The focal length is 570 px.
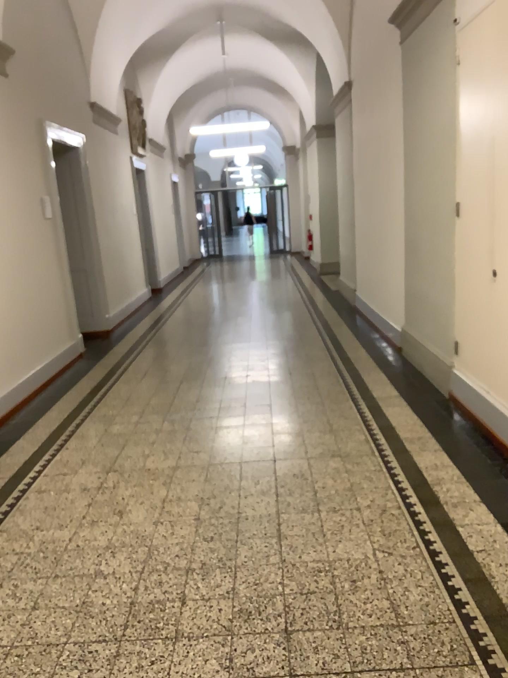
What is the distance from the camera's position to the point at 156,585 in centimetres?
234

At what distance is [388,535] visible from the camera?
2.57 m

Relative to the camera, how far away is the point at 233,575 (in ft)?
7.78

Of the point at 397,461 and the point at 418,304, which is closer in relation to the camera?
the point at 397,461

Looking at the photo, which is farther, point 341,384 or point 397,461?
point 341,384

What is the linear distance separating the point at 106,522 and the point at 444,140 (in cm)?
334

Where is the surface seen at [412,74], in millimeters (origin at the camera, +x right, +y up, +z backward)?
(1248, 2078, -4484)

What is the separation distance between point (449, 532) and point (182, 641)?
4.17 ft

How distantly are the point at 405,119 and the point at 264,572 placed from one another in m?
3.93

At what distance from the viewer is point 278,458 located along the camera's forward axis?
11.3 feet

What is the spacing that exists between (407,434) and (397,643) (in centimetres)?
181

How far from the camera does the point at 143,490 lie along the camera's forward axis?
10.3ft

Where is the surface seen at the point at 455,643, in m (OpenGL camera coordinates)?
(0.68, -1.05, -1.93)

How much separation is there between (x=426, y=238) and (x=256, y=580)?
323 cm

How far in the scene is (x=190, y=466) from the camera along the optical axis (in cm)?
341

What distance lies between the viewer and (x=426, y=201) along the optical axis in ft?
14.9

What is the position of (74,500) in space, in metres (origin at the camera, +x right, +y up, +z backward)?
(-0.98, -0.89, -3.07)

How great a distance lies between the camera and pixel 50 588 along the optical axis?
7.77ft

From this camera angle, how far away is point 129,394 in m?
4.84

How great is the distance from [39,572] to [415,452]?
2118mm
